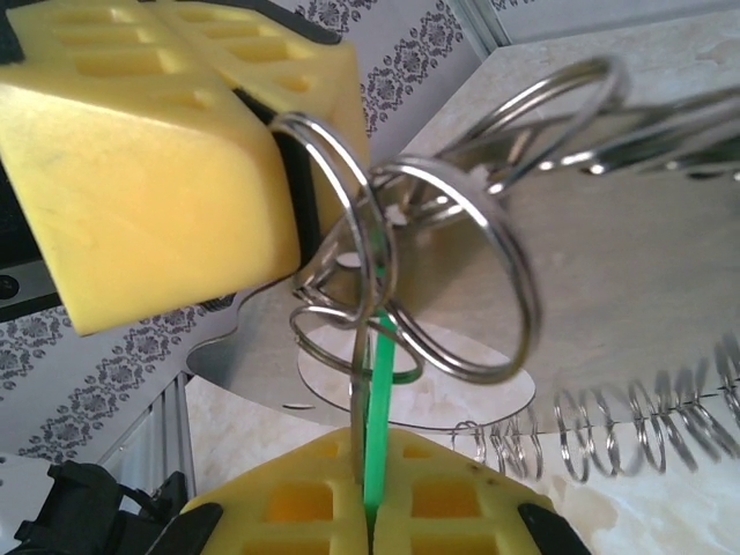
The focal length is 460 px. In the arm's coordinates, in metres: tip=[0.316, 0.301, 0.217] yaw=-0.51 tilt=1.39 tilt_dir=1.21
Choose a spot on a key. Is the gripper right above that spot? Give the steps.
Key: pixel (372, 451)
Spot straight below the gripper: (373, 454)
Gap right in the image ≈ 0.016 m
Gap up in the image ≈ -0.014 m
Image right, in the arm's axes = (cos(yaw), sin(yaw)) = (cos(-0.51), sin(-0.51)) = (0.873, -0.488)
Image up, in the arm's axes = (-sin(yaw), cos(yaw)) = (0.488, 0.873)
Move = gap right × image right + gap up × image up = 0.016 × (0.873, -0.488) + (-0.014) × (0.488, 0.873) = (0.007, -0.020) m
Target = tip + move = (0.316, 0.301) + (0.007, -0.020) = (0.323, 0.281) m
Distance to move = √(0.007² + (-0.020)²) = 0.021 m
Lined up (within 0.02 m)? 0.021 ≥ 0.02, so no
